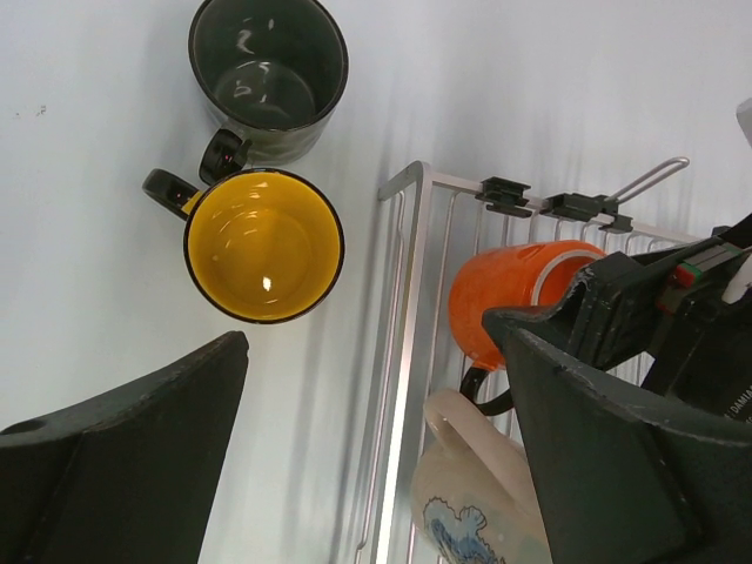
**Question:** Measured only along the gripper's pointing direction, how far away from the fingertips is the orange cup seen at (529,275) in metres?
**Answer:** ~0.083 m

**Question:** Does the direction the gripper faces take it within 0.043 m of the orange cup seen at (529,275)?
**Answer:** No

**Question:** Distance of the dish rack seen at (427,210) from the gripper fingertips in metres?
**Answer:** ~0.141 m

**Question:** How far across, left or right, is the dark cup seen at (267,58) from the jaws in metres?
**Answer:** 0.078 m to the left

